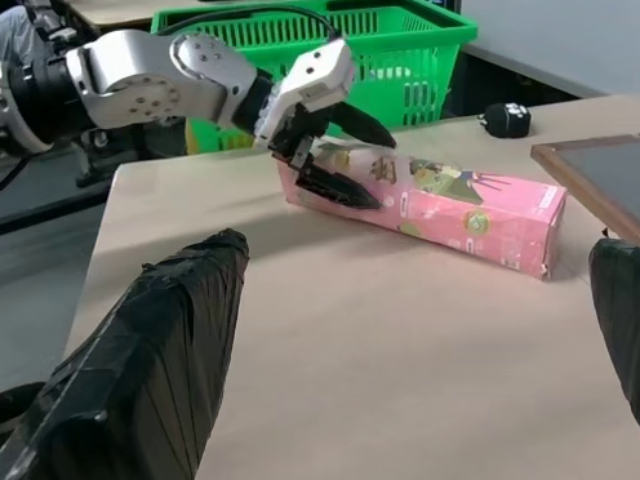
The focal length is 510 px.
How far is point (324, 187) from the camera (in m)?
0.438
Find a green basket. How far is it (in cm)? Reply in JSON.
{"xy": [412, 89], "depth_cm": 65.5}
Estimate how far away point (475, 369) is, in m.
0.320
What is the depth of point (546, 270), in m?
0.386
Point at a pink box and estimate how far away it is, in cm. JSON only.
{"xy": [501, 218], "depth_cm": 37.8}
